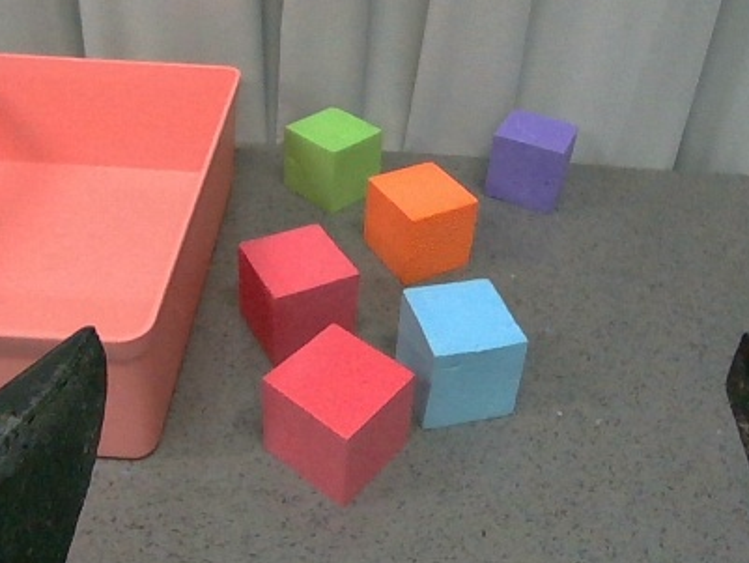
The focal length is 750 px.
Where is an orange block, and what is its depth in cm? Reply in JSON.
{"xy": [421, 219], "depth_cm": 52.9}
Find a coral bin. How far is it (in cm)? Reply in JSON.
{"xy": [185, 238], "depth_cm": 43.3}
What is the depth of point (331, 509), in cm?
39.9
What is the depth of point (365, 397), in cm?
39.0
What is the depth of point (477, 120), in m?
0.70
